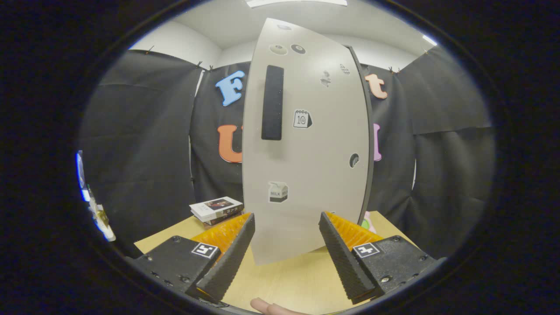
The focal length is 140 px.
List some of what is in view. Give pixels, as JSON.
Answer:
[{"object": "wooden table", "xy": [288, 280]}, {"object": "pale cabinet door", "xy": [306, 144]}]

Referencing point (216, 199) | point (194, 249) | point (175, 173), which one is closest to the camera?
point (194, 249)

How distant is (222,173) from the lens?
1008 mm

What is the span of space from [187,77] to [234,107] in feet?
2.048

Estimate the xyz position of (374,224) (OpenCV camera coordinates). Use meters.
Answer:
(0.471, 0.366, 0.578)

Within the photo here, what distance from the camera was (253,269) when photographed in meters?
0.310

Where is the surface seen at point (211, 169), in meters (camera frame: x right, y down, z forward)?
(-0.562, 0.060, 1.010)

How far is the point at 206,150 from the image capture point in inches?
39.78

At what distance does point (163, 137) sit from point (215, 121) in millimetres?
455

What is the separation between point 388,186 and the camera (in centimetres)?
93.7

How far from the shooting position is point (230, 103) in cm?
100.5

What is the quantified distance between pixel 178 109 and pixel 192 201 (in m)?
0.884

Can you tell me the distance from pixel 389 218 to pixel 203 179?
1.689 metres

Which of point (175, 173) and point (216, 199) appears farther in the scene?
point (175, 173)

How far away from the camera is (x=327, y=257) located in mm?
372

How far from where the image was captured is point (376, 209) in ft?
3.205

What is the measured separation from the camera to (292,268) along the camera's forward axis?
0.323 m

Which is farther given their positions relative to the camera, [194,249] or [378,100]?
[378,100]
